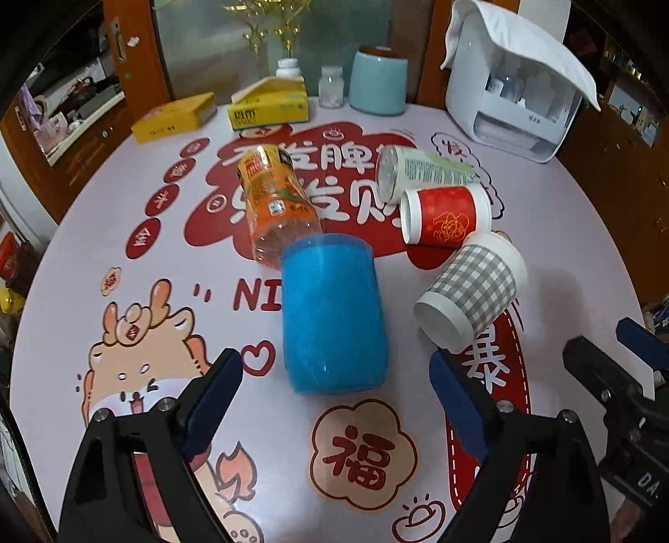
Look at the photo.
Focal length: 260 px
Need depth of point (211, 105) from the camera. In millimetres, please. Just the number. 396
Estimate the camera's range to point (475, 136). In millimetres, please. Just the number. 369
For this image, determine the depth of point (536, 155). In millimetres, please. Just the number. 374
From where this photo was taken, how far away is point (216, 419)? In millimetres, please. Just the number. 81
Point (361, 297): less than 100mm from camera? no
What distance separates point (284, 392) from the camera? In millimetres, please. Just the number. 179
